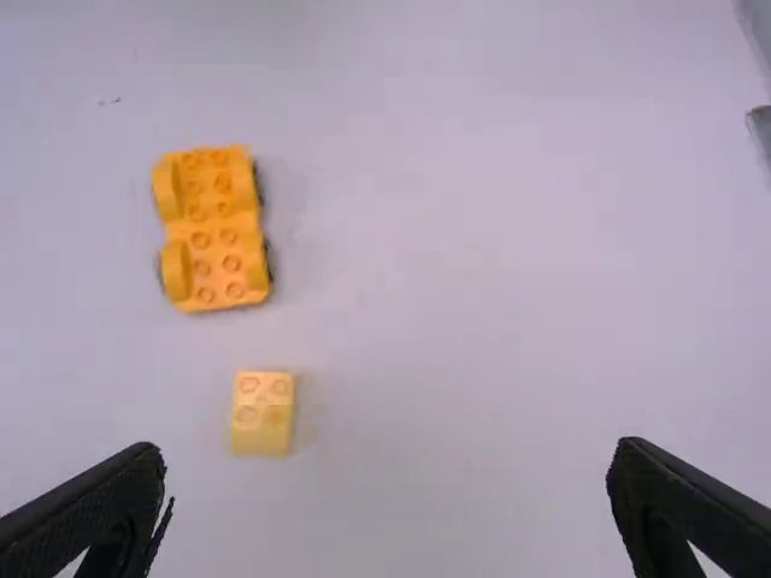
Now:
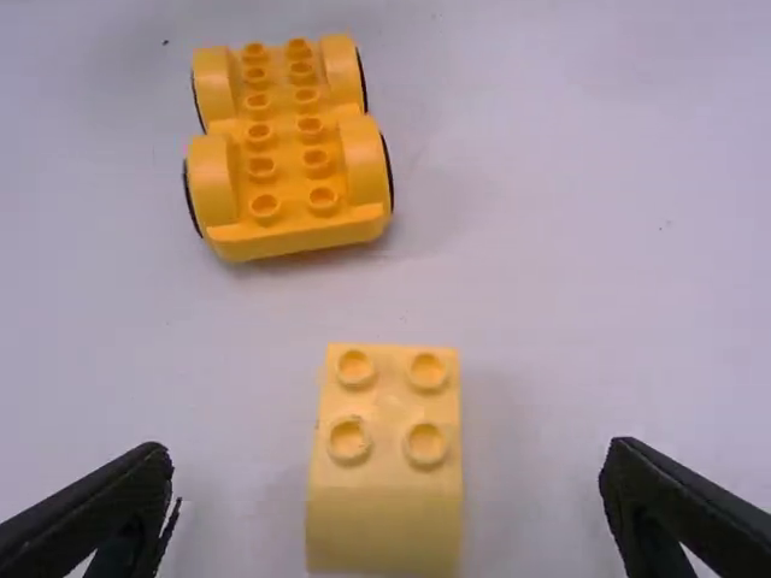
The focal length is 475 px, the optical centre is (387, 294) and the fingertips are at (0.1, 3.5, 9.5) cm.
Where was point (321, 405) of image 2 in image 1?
[233, 399]
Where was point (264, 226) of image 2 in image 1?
[204, 303]
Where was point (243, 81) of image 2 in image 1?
[185, 192]
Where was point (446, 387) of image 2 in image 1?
[286, 391]
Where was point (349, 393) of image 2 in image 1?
[245, 393]
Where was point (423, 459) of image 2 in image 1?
[273, 421]
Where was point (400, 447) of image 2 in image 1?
[266, 415]
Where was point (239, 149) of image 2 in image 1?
[186, 247]
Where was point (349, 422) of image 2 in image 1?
[245, 406]
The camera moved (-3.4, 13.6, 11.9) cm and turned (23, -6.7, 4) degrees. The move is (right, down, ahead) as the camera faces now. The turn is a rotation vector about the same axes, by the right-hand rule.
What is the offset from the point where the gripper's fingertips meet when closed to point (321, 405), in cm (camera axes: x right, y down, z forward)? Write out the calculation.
Same point in image 1: (233, 399)
Lens distortion: small
Without the rotation = (233, 399) rotated by (-23, 6.7, -4) degrees = (285, 636)
Disparity in y = 636 - 405 = 231 px
Pixels from centre = 636 - 294 = 342 px
Depth = (focal length * move down - pixels from centre * move ahead) / disparity = (475 * 13.6 - 342 * 11.9) / 231 = (6460 - 4069.8) / 231 = 2390.2 / 231 = 10.3 cm
Right of the camera = (x - centre x) * depth / focal length = (321 - 387) * 10.3 / 475 = -1.4 cm
Down from the camera = (y - centre y) * depth / focal length = (405 - 294) * 10.3 / 475 = 2.4 cm
From the fingertips = (right, down, depth) - fingertips = (-1.4, 2.4, 10.3) - (0.1, 3.5, 9.5) = (-1.5, -1.1, 0.8) cm
Between the fingers? maybe
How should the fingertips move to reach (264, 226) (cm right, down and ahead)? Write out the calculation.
Same point in image 1: (204, 303)
Lens distortion: small
Without the rotation = (204, 303) rotated by (-23, 6.7, -4) degrees = (259, 514)
Disparity in y = 514 - 226 = 288 px
Pixels from centre = 514 - 294 = 220 px
Depth = (focal length * move down - pixels from centre * move ahead) / disparity = (475 * 13.6 - 220 * 11.9) / 288 = (6460 - 2618) / 288 = 3842 / 288 = 13.3 cm
Right of the camera = (x - centre x) * depth / focal length = (264 - 387) * 13.3 / 475 = -3.4 cm
Down from the camera = (y - centre y) * depth / focal length = (226 - 294) * 13.3 / 475 = -1.9 cm
From the fingertips = (right, down, depth) - fingertips = (-3.4, -1.9, 13.3) - (0.1, 3.5, 9.5) = (-3.5, -5.4, 3.8) cm
Between the fingers? no
